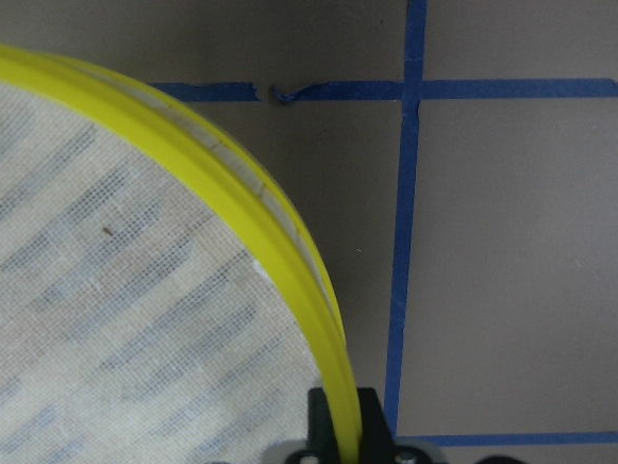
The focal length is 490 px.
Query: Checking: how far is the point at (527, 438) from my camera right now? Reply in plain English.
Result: The point at (527, 438) lies at roughly 347 mm from the camera.
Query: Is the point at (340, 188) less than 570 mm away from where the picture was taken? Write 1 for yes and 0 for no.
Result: 1
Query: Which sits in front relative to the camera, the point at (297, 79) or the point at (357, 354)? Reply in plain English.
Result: Of the two, the point at (297, 79) and the point at (357, 354), the one nearest the camera is the point at (297, 79).
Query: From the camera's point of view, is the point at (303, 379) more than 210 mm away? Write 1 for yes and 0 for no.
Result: 0
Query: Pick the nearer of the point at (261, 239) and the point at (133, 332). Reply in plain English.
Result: Measured from the camera, the closer of the point at (261, 239) and the point at (133, 332) is the point at (261, 239).
